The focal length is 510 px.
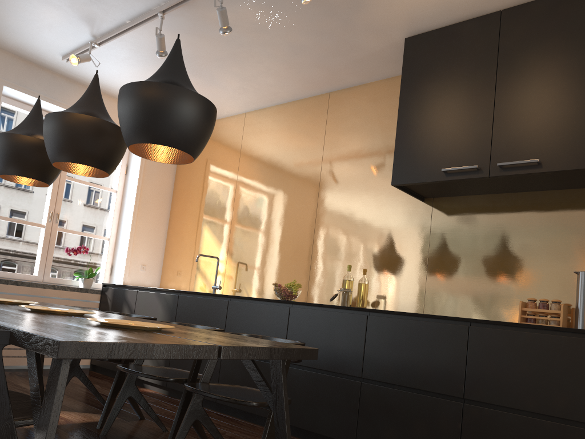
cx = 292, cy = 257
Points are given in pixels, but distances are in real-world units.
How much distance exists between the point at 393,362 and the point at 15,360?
3.49 meters

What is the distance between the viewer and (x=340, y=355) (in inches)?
125

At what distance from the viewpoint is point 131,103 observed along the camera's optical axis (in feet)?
6.51

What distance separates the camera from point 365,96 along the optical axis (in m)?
4.24

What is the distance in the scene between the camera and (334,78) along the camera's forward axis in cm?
424

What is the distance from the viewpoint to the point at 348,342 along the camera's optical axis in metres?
3.15

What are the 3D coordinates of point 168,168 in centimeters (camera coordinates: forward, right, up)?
(576, -142, 101)

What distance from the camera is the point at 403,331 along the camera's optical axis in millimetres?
2923

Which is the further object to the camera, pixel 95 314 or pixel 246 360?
pixel 95 314

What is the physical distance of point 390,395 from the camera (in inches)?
115

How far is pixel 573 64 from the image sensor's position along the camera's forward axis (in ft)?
9.08

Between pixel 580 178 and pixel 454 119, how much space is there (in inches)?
31.7

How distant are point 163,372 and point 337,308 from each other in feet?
3.77

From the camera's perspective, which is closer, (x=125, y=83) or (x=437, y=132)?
(x=437, y=132)

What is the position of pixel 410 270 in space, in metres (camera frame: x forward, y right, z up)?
(3.73, 0.87, -0.10)

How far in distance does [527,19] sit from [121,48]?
304 centimetres

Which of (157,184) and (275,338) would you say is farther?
(157,184)

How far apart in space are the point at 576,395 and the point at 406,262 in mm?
1629

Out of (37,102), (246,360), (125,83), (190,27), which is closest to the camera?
(246,360)

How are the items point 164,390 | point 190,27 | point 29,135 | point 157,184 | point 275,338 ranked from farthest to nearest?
point 157,184
point 164,390
point 190,27
point 29,135
point 275,338

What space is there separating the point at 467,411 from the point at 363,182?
6.83ft

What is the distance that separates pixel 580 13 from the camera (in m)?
2.79

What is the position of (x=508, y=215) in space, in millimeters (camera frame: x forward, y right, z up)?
(3337, 1424, 279)
